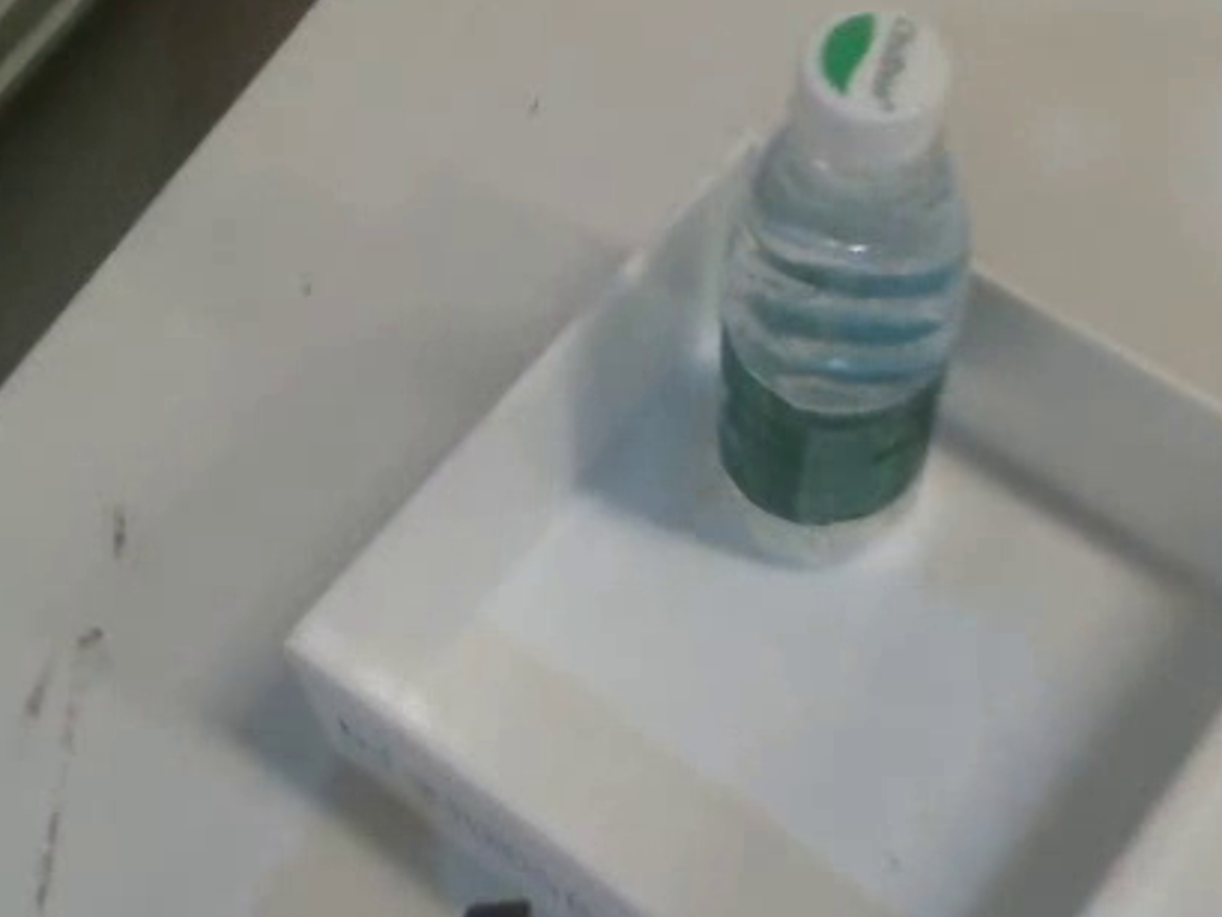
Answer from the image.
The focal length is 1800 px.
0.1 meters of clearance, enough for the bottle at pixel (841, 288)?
yes

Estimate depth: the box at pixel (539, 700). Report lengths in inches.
The camera is 20.4 inches from the box at pixel (539, 700).

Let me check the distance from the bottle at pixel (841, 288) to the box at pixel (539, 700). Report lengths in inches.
Around 6.2 inches.

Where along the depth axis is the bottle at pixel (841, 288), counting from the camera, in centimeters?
The camera is 42.4 centimeters from the bottle at pixel (841, 288).

